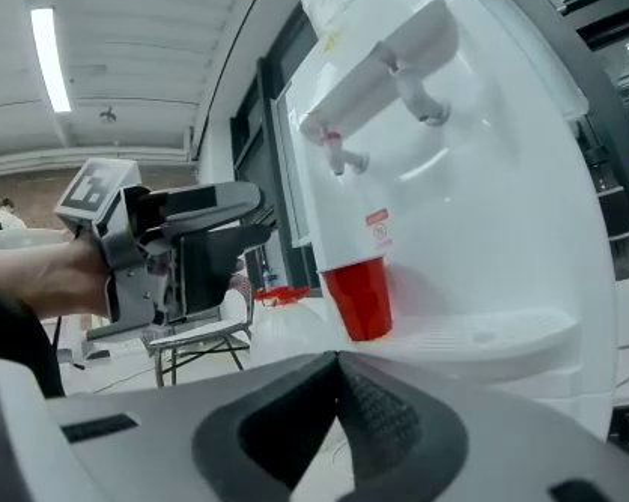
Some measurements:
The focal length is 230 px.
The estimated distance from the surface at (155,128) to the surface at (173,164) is sixty-two centimetres.
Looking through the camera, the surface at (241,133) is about two hundred sixty-one centimetres away.
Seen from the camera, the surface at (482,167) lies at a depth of fifteen centimetres.
